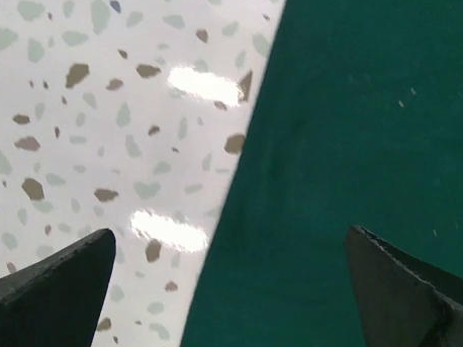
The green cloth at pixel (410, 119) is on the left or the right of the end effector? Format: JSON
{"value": "right"}
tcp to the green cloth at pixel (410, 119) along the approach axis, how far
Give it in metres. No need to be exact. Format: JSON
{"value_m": 0.15}
